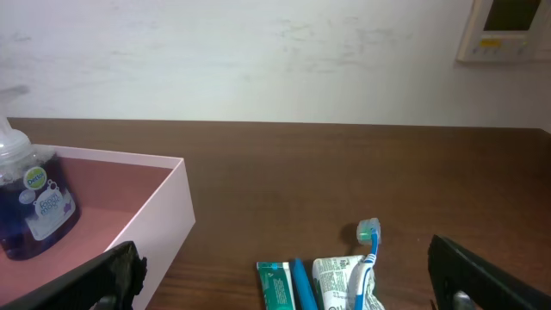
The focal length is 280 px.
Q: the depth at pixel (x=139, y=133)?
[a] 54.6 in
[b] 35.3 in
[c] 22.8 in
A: c
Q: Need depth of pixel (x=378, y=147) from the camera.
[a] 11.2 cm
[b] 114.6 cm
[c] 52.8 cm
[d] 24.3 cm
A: c
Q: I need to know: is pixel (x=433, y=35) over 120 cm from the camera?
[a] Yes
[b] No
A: b
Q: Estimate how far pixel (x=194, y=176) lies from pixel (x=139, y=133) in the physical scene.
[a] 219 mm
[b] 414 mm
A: a
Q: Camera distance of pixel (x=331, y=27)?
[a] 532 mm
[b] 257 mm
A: a
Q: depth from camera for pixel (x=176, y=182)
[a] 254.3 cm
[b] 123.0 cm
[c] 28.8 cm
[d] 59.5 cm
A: c
